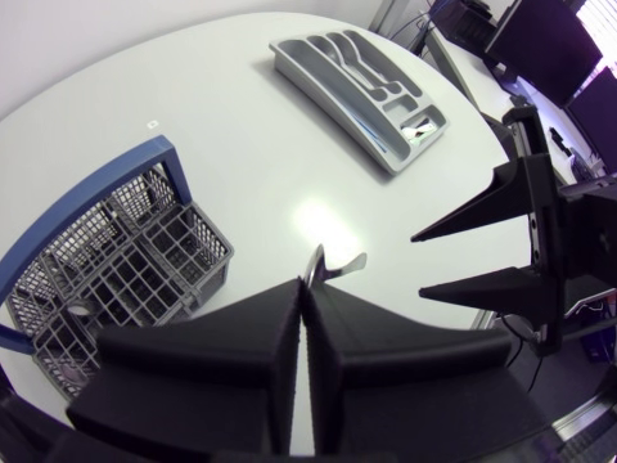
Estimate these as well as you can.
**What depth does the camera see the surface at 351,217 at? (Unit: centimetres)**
44.8

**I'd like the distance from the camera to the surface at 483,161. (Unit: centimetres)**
64.2

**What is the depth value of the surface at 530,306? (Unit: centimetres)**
12.9

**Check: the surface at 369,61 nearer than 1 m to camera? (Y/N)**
Y

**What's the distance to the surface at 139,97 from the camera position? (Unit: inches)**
16.5

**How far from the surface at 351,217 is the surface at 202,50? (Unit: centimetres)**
47.1

